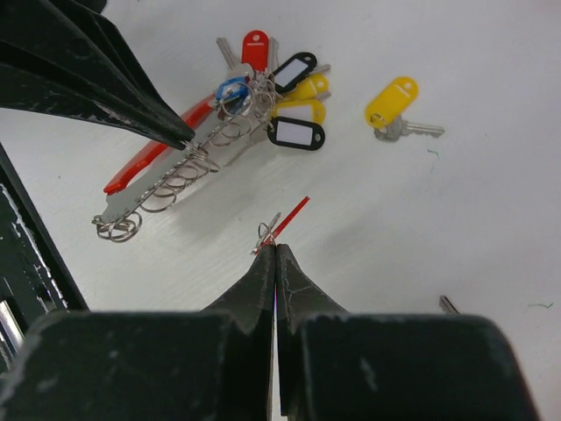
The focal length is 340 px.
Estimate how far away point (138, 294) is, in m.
0.281
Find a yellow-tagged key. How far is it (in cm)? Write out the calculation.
Position in the image: (392, 101)
Endpoints: (368, 124), (414, 80)
Size in pixels = sqrt((414 - 368)**2 + (124 - 80)**2) = 64 px
True size ~ 5.0 cm
Distance from the camera = focal length * true size / size in pixels = 340 * 5.0 / 64 = 26.6 cm
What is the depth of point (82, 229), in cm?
28.9
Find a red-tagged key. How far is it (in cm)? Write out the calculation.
Position in the image: (256, 41)
Endpoints: (242, 49), (268, 51)
Size in pixels = sqrt((268 - 242)**2 + (51 - 49)**2) = 26 px
True size ~ 2.1 cm
Distance from the camera = focal length * true size / size in pixels = 340 * 2.1 / 26 = 27.5 cm
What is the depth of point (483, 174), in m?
0.257
